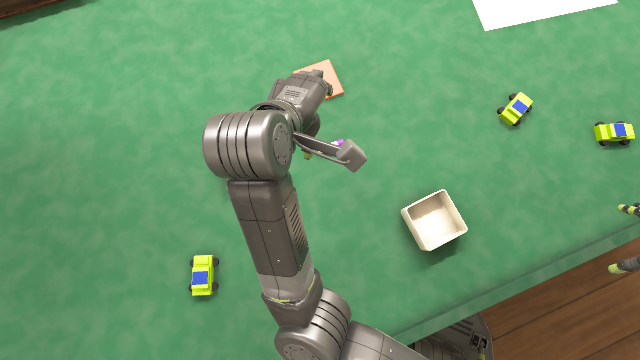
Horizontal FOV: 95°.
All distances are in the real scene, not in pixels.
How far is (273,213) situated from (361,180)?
1.761ft

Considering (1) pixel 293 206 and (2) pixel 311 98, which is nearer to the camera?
(1) pixel 293 206

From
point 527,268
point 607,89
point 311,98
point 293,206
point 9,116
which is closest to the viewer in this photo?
point 293,206

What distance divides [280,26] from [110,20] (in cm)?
51.4

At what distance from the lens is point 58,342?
2.348 feet

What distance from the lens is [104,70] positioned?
865mm

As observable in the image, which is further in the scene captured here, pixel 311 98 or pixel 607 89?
pixel 607 89

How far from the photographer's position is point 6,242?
760mm

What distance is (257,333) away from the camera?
0.73m

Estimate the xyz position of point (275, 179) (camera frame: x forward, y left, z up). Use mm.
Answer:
(300, 45, 1)

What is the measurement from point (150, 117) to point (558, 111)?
1181 millimetres

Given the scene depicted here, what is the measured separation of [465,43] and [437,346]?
1.08 m

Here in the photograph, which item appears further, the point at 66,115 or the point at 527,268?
the point at 66,115

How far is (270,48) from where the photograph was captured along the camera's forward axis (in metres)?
0.89

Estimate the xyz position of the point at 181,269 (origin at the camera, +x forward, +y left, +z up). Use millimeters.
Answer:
(757, 353, -228)

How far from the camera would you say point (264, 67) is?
879 mm

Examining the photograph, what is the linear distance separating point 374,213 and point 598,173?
25.54 inches

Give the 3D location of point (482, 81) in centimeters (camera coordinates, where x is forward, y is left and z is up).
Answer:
(88.7, -48.6, 29.4)

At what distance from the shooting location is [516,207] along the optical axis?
2.659 ft

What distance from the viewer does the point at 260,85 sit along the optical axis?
86.7cm

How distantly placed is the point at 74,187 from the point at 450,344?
1.38 meters

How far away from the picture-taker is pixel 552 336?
144.7cm

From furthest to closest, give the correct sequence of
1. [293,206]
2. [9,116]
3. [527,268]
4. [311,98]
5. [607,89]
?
[607,89] > [9,116] > [527,268] > [311,98] > [293,206]
